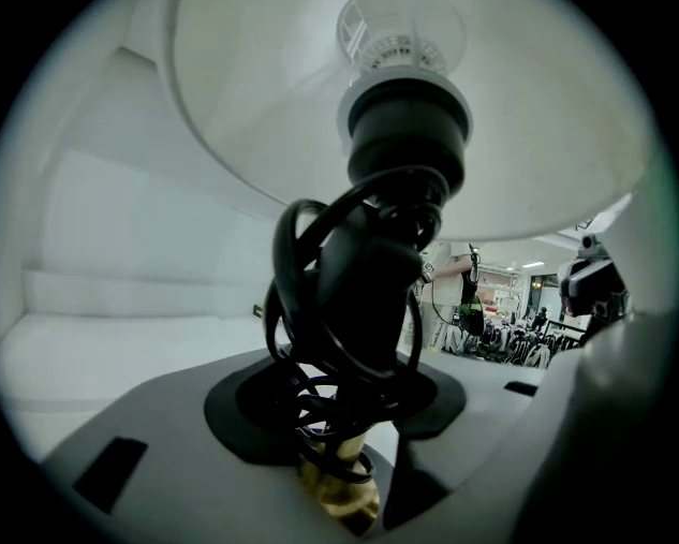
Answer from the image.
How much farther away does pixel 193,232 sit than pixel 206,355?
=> Around 8.8 cm.
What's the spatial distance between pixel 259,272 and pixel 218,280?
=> Around 12.3 cm.
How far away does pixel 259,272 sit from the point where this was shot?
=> Around 44.2 cm.
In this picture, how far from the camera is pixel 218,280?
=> Around 33.4 cm.
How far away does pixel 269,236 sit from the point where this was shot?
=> Around 46.3 cm.
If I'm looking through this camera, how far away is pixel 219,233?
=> Around 32.5 cm.
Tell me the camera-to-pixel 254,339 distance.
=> Around 28.3 cm.
